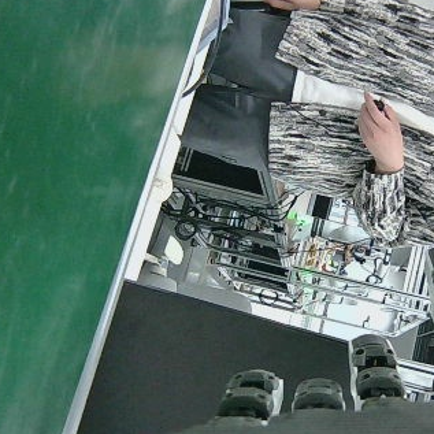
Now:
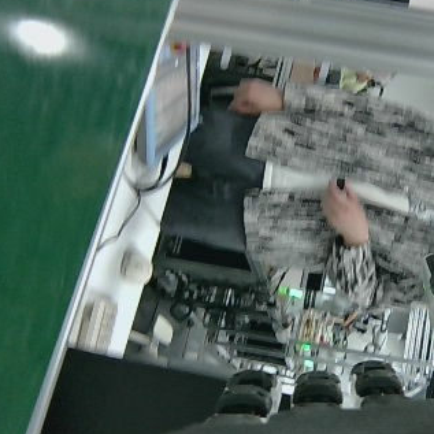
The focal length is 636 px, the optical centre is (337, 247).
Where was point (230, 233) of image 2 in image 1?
[252, 150]
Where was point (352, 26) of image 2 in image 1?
out of view
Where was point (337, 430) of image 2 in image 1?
on the gripper
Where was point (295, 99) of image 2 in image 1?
out of view
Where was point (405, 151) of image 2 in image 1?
out of view
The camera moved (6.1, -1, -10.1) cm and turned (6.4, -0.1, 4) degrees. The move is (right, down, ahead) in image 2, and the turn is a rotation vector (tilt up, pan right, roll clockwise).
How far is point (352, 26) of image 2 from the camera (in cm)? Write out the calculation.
In image 1: out of view, so can't triangulate
Estimated depth ≈ 64.3 cm
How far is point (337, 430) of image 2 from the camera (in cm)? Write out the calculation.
In image 1: it moves with the camera, so can't triangulate
Estimated depth ≈ 11.8 cm
